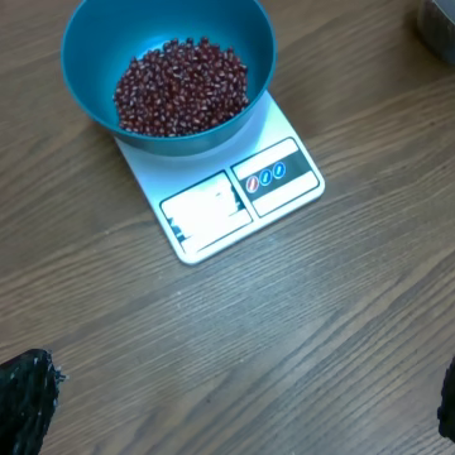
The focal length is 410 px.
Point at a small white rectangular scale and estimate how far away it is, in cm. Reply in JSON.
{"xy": [220, 191], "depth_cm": 37.4}
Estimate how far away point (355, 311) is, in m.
0.37
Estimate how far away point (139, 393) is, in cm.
33.8
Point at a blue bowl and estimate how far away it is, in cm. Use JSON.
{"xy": [119, 29], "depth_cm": 36.5}
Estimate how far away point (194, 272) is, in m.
0.37
